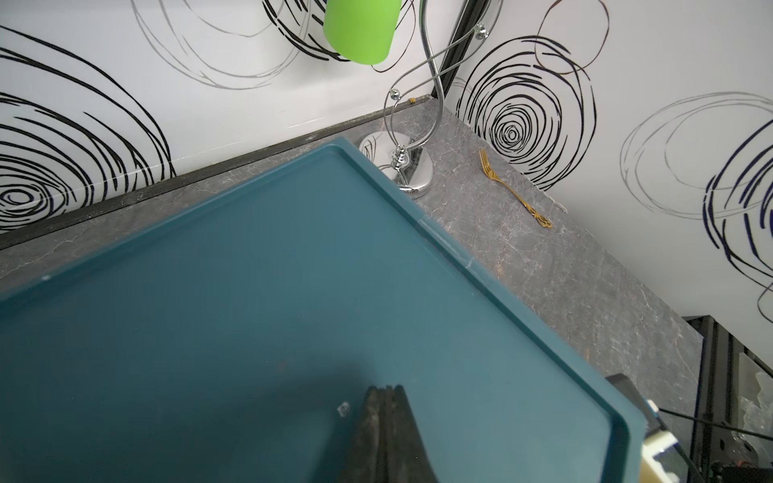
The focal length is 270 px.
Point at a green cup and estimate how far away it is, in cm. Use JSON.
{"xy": [360, 22], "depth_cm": 28.7}
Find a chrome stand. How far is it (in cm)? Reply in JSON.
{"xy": [393, 151], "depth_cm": 49.6}
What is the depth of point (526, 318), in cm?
12.3
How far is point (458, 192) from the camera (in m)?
0.514
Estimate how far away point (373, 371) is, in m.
0.108
